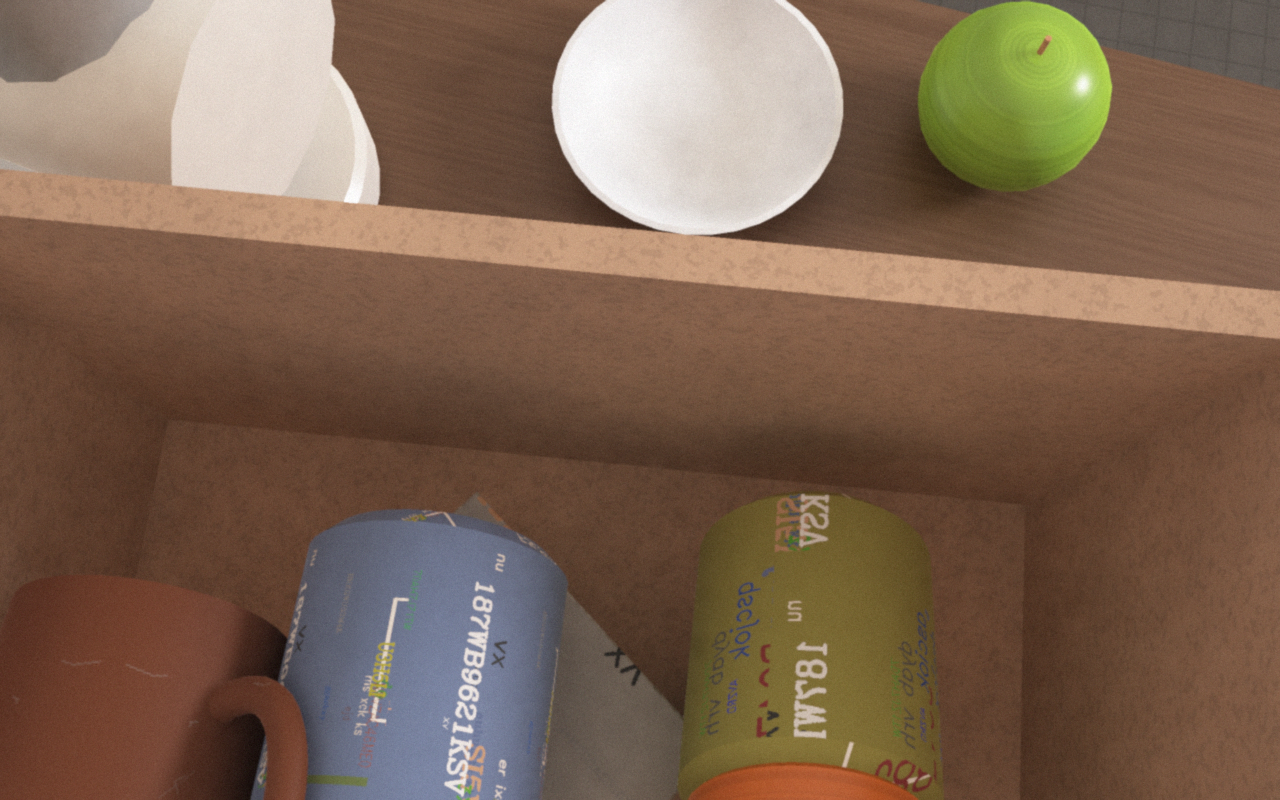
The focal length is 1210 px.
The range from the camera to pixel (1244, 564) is 308 mm.
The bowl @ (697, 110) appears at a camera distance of 540 mm.
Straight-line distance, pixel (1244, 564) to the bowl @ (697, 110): 316 mm.
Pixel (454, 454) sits 500 mm from the camera.
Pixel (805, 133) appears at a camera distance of 527 mm.
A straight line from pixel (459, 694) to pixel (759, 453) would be 175 mm long.
